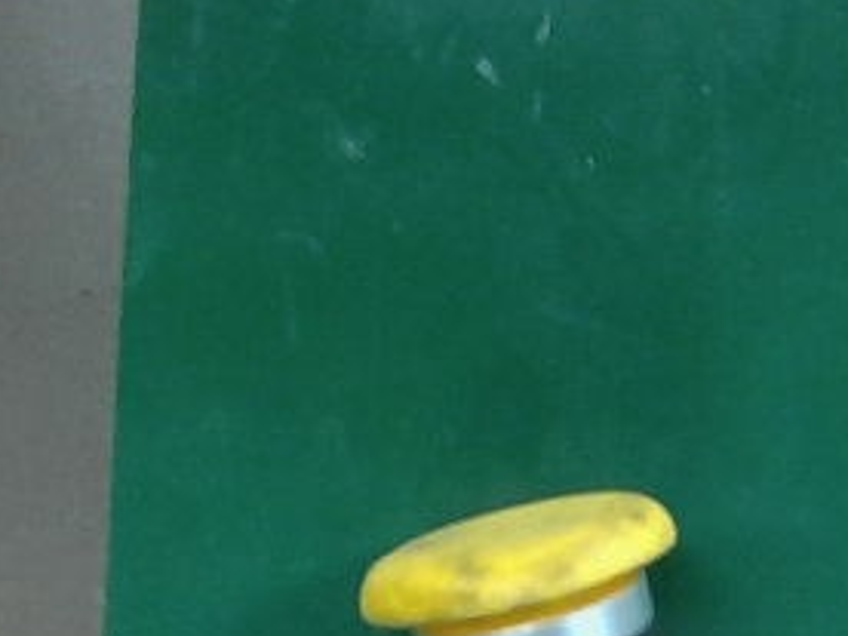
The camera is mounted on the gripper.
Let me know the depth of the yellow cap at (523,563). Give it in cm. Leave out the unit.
16.1
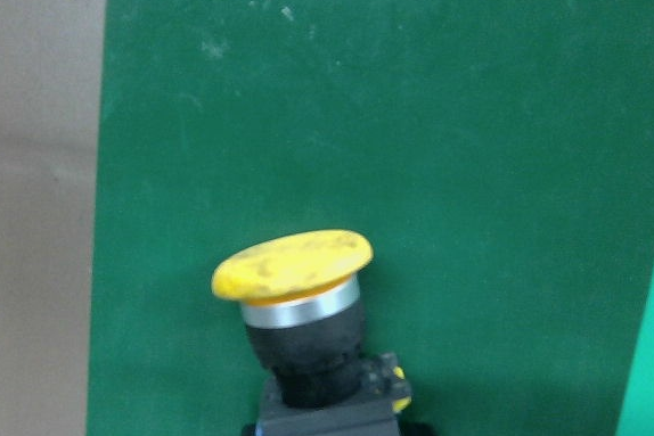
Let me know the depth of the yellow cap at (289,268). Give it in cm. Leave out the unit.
11.8
